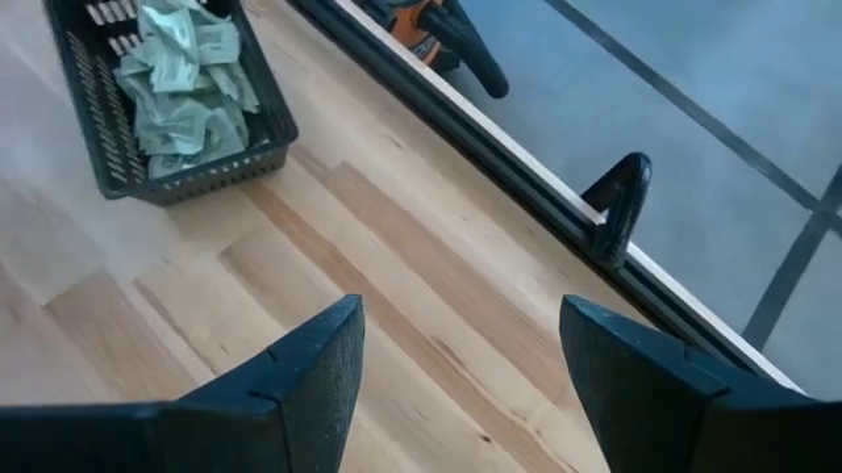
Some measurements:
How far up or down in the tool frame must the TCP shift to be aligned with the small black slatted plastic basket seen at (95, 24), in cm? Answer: up: 9.0 cm
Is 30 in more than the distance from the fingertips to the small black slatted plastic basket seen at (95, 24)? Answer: yes
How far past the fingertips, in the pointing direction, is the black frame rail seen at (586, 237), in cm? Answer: 20.0 cm
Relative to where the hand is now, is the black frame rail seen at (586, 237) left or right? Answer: right
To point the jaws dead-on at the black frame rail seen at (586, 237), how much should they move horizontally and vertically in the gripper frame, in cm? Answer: right: 10.5 cm / down: 5.5 cm
